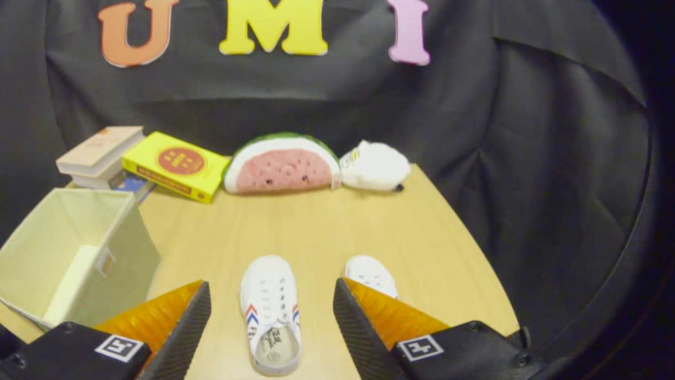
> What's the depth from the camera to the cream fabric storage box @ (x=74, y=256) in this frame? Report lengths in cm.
roughly 29.7 centimetres
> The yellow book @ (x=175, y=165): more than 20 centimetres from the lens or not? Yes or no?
yes
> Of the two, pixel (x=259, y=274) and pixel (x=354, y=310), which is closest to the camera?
pixel (x=354, y=310)
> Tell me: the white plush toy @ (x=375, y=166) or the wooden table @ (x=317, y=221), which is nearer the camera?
the wooden table
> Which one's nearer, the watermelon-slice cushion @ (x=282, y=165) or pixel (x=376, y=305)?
pixel (x=376, y=305)
